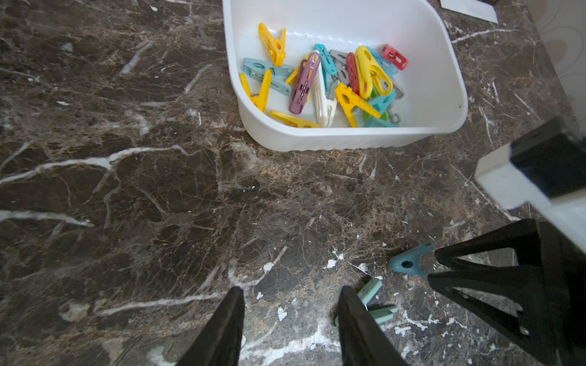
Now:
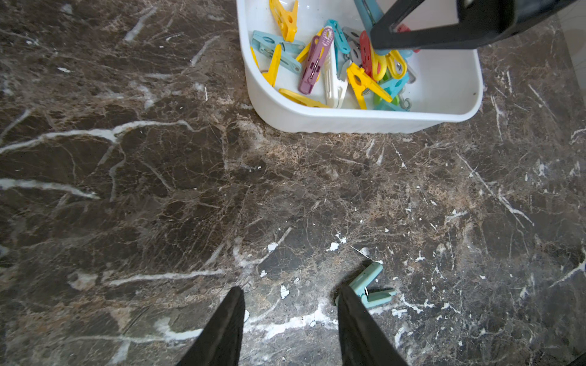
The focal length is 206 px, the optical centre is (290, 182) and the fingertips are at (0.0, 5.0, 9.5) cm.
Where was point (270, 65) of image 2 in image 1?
[260, 88]
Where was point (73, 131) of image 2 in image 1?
[69, 161]
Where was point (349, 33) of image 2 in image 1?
[336, 55]
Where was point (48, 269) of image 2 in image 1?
[40, 301]
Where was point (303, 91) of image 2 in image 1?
[294, 111]
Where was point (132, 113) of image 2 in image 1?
[127, 141]
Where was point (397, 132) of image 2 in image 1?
[389, 146]
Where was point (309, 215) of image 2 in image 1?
[305, 232]
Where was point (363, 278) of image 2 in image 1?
[362, 295]
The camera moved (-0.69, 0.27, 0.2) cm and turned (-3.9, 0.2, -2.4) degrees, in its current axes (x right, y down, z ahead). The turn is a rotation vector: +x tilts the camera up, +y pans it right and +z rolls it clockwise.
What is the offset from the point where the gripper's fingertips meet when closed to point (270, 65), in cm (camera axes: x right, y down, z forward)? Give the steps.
In image 1: (260, 88)
Lens distortion: small
With the camera's turn undone = (260, 88) rotated by (3.9, -0.2, 2.4) degrees = (263, 69)
Disparity in x = 263 - 270 = -7 px, too small to triangulate
Depth by eye ≈ 19.1 cm
Right of the camera ≈ -1.8 cm
Down from the camera ≈ -10.3 cm
Offset = (right, down, depth) - fingertips = (-1.8, -10.3, 19.1) - (0.0, 5.0, 9.5) = (-1.8, -15.3, 9.6) cm
Between the fingers? no
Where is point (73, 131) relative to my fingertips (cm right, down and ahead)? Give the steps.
In image 1: (69, 161)
Lens distortion: small
With the camera's turn undone = (69, 161) rotated by (3.9, -0.2, 2.4) degrees = (66, 137)
Disparity in x = 66 - 73 = -7 px, too small to triangulate
Depth by eye ≈ 15.5 cm
Right of the camera ≈ -16.4 cm
Down from the camera ≈ -3.6 cm
Offset = (right, down, depth) - fingertips = (-16.4, -3.6, 15.5) - (0.0, 5.0, 9.5) = (-16.4, -8.6, 6.0) cm
Between the fingers? no
